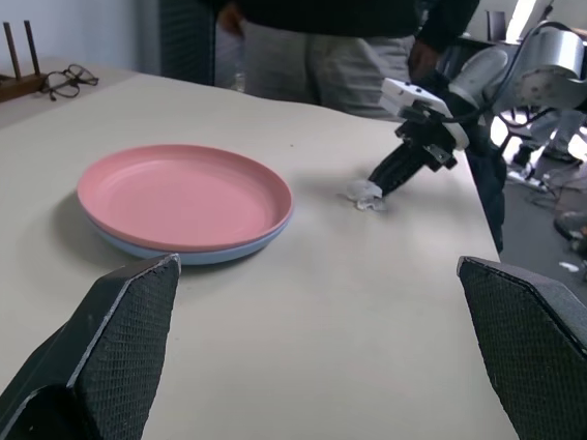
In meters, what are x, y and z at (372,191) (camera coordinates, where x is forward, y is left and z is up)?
(0.445, -0.086, 0.031)

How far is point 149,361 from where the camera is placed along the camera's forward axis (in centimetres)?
7.9

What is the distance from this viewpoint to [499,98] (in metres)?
0.411

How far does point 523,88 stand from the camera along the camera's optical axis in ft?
1.309

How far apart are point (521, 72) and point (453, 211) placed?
154 mm

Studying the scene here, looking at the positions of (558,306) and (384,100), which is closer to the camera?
(558,306)

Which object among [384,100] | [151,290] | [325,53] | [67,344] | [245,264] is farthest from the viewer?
[325,53]

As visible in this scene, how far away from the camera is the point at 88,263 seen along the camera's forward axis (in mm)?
303

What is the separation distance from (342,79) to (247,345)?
68.4 centimetres

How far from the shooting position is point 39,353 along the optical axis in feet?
0.196

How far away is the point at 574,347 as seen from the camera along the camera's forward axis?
64 mm

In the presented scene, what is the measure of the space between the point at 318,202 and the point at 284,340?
0.197 meters

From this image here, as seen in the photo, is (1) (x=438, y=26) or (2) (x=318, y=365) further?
(1) (x=438, y=26)

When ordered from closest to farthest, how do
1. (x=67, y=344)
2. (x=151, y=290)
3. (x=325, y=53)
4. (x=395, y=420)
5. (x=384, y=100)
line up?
1. (x=67, y=344)
2. (x=151, y=290)
3. (x=395, y=420)
4. (x=384, y=100)
5. (x=325, y=53)

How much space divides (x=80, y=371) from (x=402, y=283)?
310 mm

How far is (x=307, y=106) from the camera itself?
30.63 inches

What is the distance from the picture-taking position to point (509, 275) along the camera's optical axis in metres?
0.081

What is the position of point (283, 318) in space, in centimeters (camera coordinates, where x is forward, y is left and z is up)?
(28.5, 0.7, -7.0)

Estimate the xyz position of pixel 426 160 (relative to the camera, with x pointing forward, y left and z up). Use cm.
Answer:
(44.0, -14.2, 6.3)

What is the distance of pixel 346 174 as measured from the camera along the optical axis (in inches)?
19.79

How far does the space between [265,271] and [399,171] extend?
20.9cm

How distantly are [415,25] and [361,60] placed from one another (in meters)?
0.133

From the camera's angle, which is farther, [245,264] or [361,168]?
[361,168]
